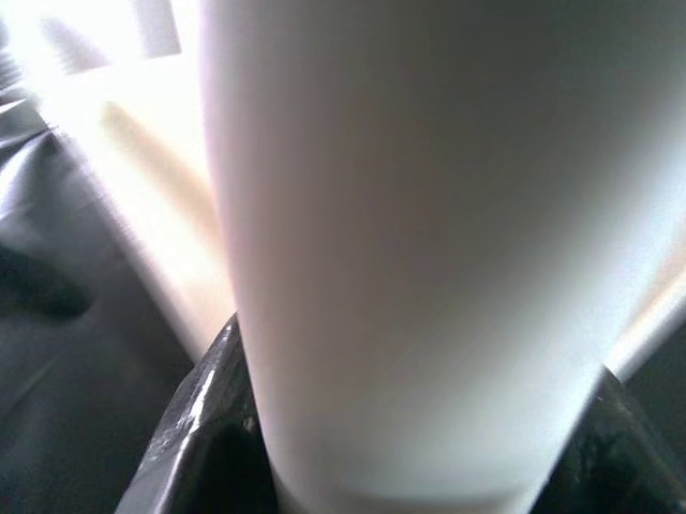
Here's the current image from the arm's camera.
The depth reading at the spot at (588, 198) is 2 inches.
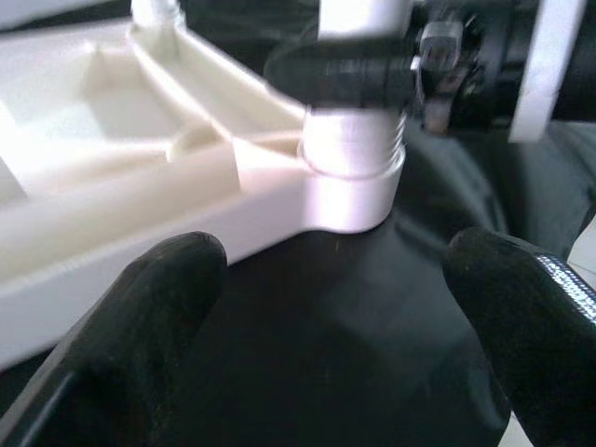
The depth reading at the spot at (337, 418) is 5 inches.
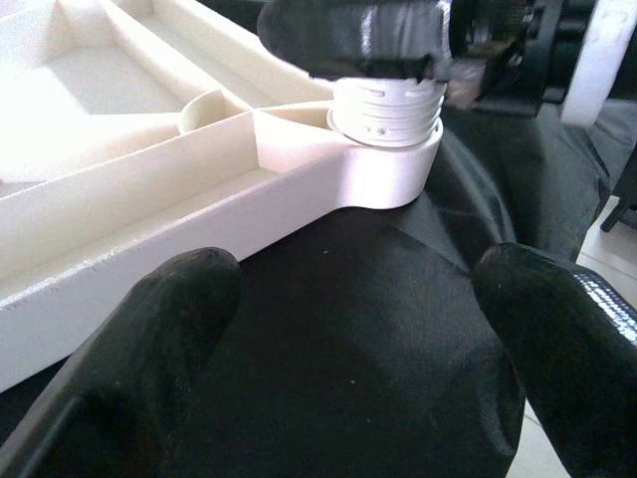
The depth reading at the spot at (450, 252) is 7 inches.
